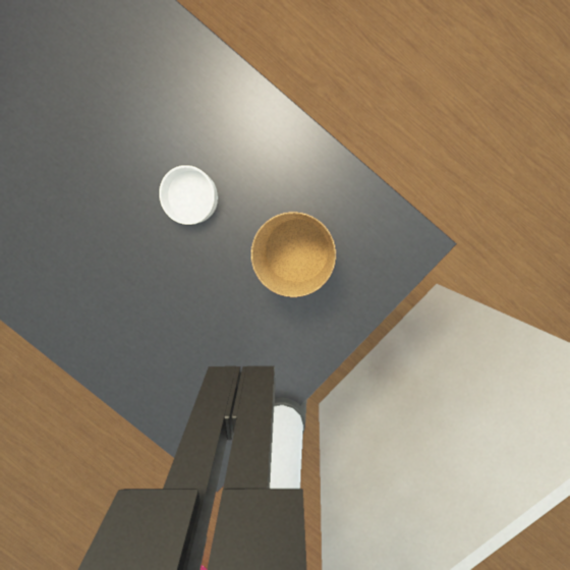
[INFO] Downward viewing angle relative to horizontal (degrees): 78 degrees
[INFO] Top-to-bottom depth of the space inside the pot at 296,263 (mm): 95 millimetres
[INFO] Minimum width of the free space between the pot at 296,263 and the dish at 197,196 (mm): 105 millimetres
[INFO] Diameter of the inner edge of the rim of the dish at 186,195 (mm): 93 millimetres
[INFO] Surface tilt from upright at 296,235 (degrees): 90 degrees
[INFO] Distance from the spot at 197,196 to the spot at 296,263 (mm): 214 millimetres
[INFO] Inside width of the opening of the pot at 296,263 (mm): 124 millimetres
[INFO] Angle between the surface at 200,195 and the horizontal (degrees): 0 degrees
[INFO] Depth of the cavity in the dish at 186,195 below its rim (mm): 24 millimetres
